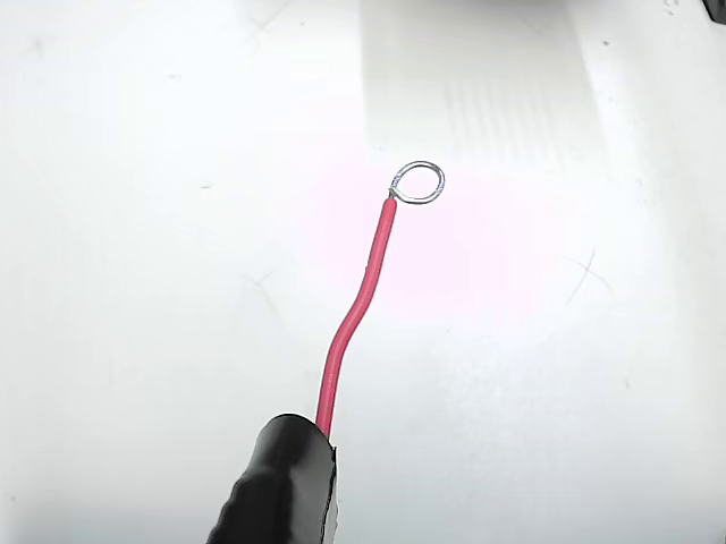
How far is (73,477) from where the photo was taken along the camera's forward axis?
222 mm

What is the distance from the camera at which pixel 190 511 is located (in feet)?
0.717

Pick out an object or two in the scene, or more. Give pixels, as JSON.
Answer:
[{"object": "ring terminal", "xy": [419, 181]}, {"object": "red wire", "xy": [357, 313]}, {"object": "thick black sleeve", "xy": [278, 482]}]

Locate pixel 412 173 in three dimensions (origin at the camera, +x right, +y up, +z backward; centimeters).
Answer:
(1.0, 3.5, -27.1)

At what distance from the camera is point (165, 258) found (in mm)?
256

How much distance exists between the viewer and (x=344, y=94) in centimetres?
28.7

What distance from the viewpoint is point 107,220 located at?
26.3cm

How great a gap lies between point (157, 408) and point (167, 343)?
2.2 cm

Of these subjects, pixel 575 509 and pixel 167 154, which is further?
pixel 167 154

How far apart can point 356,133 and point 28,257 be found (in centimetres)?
12.9

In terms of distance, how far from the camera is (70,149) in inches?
10.93

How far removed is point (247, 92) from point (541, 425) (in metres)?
0.163

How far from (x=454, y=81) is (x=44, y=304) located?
0.566ft

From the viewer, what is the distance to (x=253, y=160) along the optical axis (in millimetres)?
274

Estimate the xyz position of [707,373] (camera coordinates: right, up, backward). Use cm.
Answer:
(10.7, -3.3, -23.7)

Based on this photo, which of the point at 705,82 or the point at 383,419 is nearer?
the point at 383,419

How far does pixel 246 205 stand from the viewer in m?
0.265
